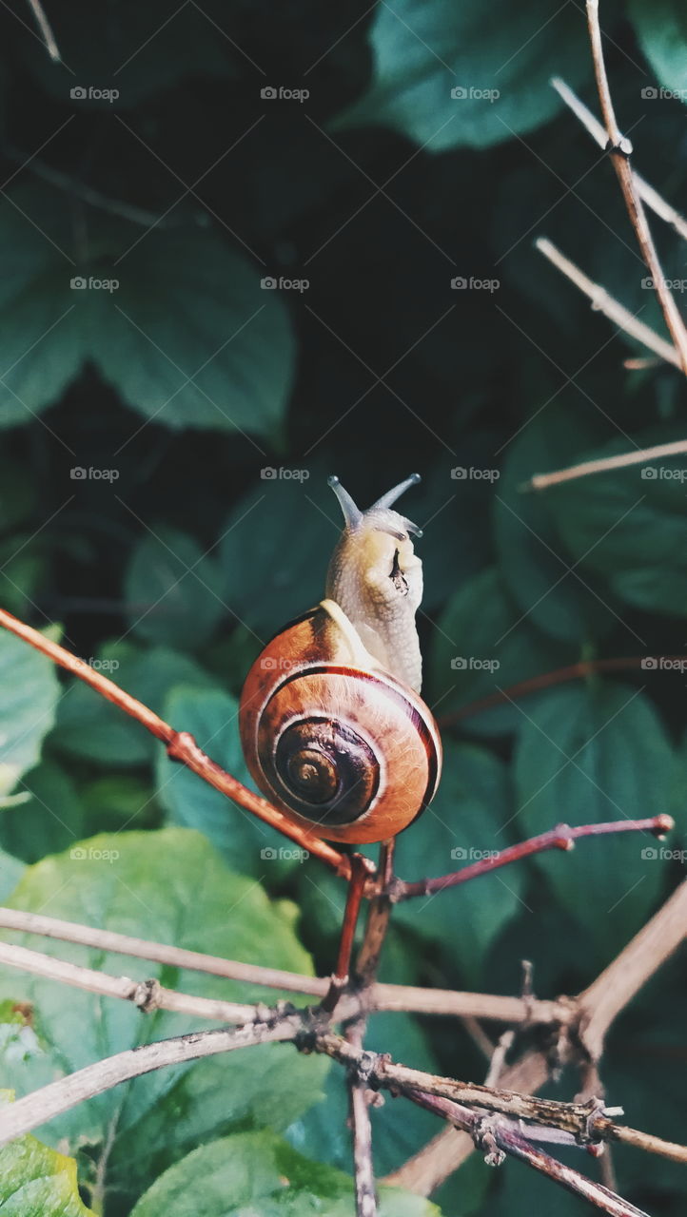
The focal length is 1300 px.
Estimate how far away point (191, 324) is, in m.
0.221
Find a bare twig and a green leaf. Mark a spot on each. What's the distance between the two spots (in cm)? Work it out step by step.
Bare twig: pixel (526, 850), depth ≈ 13.1 cm
Green leaf: pixel (596, 786), depth ≈ 19.9 cm
Offset in the image plane ≈ 2.0 cm
Depth offset = 19.9 - 13.1 = 6.8 cm
Total distance = √(offset in the image plane² + depth offset²) = √(2.0² + 6.8²) = 7.1 cm
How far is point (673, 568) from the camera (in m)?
0.192
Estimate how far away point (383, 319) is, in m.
0.239
